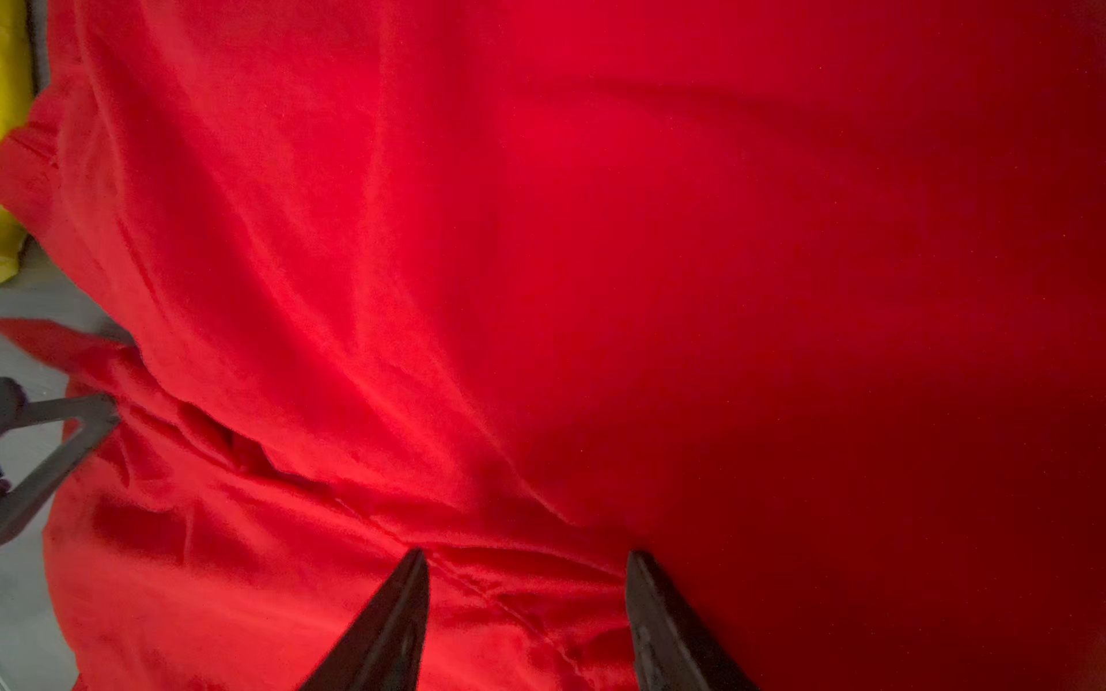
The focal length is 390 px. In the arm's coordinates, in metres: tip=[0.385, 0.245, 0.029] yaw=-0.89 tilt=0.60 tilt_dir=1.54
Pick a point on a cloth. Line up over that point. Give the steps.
Cloth: pixel (562, 284)
Going straight down, the gripper lands at: (547, 543)
Offset right in the image: about 0.007 m
Offset up in the image: about 0.064 m
Image right, in the arm's axes = (cos(yaw), sin(yaw)) = (cos(-0.89), sin(-0.89)) = (0.629, -0.777)
Image up, in the arm's axes = (-sin(yaw), cos(yaw)) = (0.777, 0.629)
Move = offset right * image right + offset up * image up = 0.007 * (0.629, -0.777) + 0.064 * (0.777, 0.629) = (0.054, 0.035) m
Goal = tip + move = (0.385, 0.245) + (0.054, 0.035) = (0.439, 0.280) m
Length of the move = sqrt(0.054^2 + 0.035^2) = 0.064 m
Lined up before moving (within 0.02 m)? 0.064 >= 0.02, so no
